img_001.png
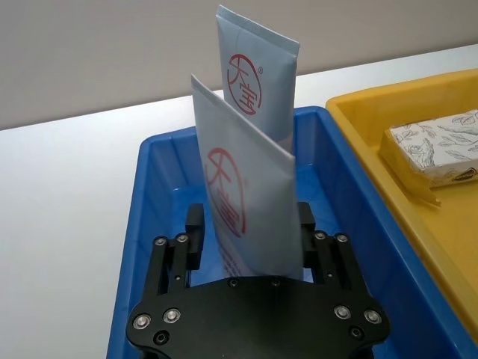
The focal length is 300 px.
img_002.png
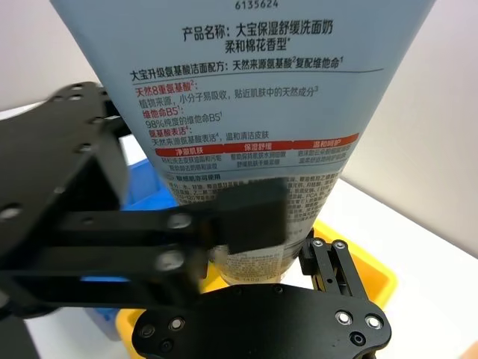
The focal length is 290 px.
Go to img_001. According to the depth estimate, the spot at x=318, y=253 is 5.7 inches from the camera.
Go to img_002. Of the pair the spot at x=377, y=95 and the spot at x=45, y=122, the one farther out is the spot at x=45, y=122.
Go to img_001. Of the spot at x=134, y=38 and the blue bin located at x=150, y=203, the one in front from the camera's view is the blue bin located at x=150, y=203.
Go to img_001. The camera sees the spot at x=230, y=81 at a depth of 8.2 inches.
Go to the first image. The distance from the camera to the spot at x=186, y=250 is 5.8 inches.
